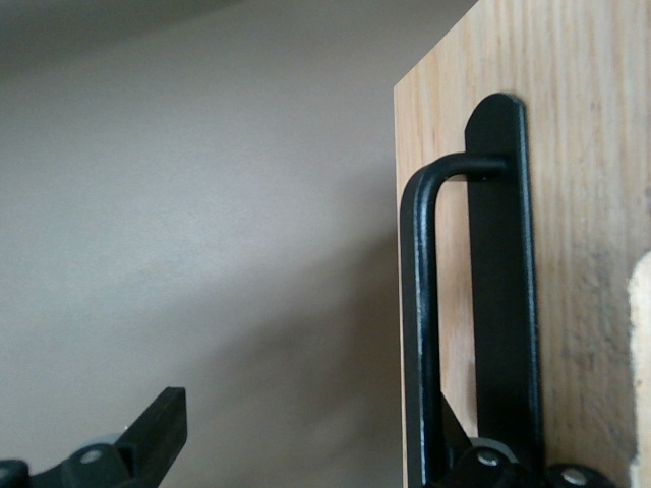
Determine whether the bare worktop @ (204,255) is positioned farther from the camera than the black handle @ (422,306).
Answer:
Yes.
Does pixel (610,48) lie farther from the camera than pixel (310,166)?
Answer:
No.
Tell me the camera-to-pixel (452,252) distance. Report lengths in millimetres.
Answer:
160 millimeters.
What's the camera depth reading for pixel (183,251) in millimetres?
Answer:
345 millimeters.
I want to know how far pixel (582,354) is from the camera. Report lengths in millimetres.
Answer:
104 millimeters.
